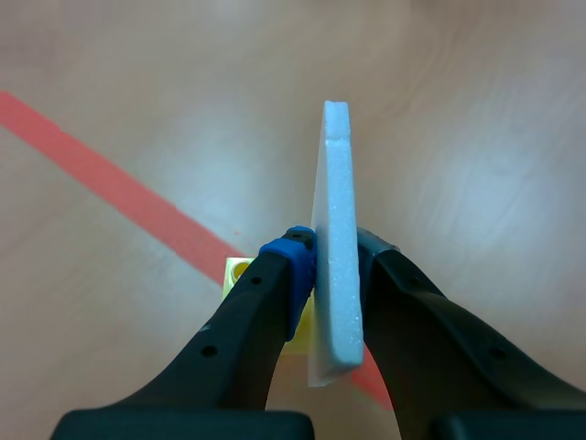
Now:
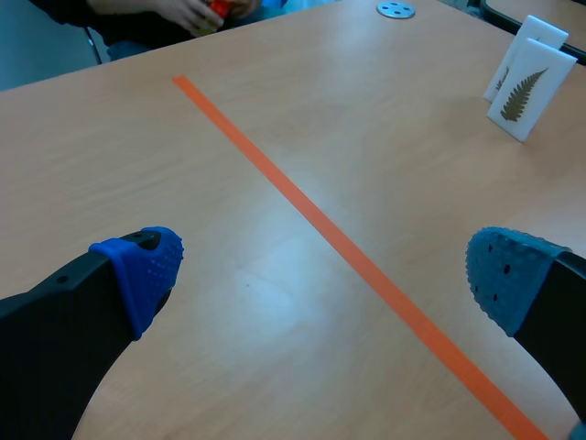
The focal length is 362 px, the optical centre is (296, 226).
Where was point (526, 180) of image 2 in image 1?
[429, 59]
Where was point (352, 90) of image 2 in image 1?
out of view
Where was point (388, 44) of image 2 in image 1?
out of view
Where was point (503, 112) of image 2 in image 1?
out of view
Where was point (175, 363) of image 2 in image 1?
out of view
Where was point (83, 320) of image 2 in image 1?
on the gripper
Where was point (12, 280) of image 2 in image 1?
out of view
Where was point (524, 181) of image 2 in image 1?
[425, 61]
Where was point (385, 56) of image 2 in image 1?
out of view
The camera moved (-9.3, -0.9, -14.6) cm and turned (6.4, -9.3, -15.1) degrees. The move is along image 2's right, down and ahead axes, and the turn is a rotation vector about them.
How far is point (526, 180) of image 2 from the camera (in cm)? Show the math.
Same point in image 1: (429, 59)
Lens distortion: small
Corrected for the turn = (429, 59) rotated by (-6.4, 9.3, 15.1) degrees = (530, 143)
Disparity in y = 143 - 180 = -37 px
Pixels from centre = 143 - 226 = -83 px
Depth = (focal length × move down - pixels from centre × move ahead) / disparity = (362 × (-0.9) - (-83) × (-14.6)) / (-37) = (-325.8 - 1211.8) / (-37) = -1537.6 / (-37) = 41.6 cm
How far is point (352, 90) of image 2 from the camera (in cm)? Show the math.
Same point in image 1: out of view, so can't triangulate
Estimated depth ≈ 50.1 cm
